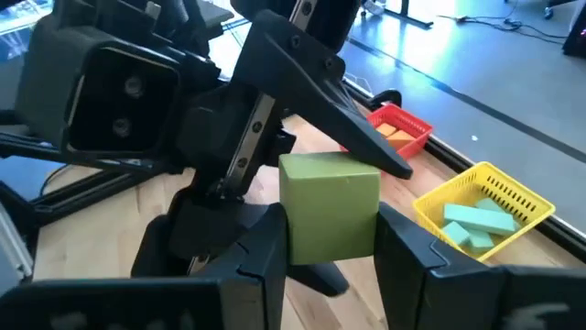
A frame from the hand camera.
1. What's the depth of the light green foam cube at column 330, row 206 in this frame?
9.4 cm.
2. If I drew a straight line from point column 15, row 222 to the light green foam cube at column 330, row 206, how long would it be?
73.6 cm.
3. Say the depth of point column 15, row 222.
56.7 cm.
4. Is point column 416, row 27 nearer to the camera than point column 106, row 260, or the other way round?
Point column 106, row 260.
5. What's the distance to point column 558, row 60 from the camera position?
223.6 cm.
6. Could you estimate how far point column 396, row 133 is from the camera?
58.1 cm.
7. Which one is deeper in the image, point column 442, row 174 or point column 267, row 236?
Point column 442, row 174.
